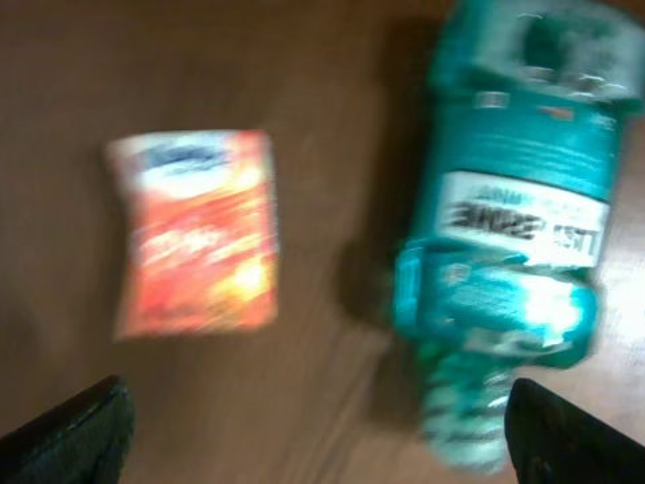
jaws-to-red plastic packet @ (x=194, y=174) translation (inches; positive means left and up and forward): 1.9, 1.0, 3.5
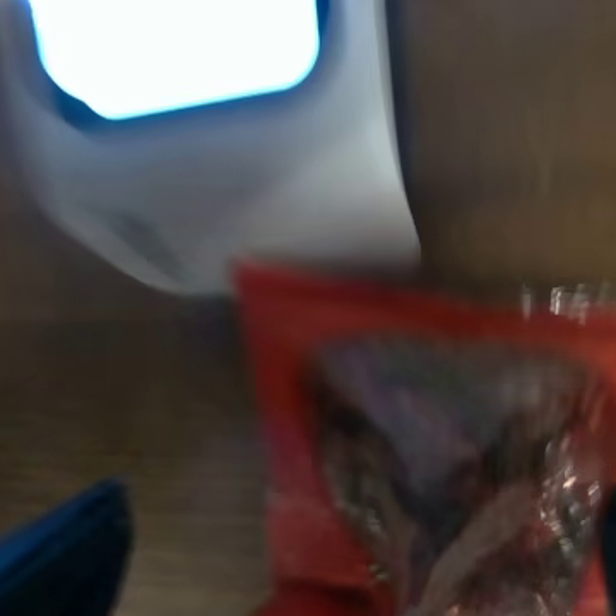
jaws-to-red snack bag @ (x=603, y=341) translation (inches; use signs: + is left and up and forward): -2.3, 0.3, 1.9
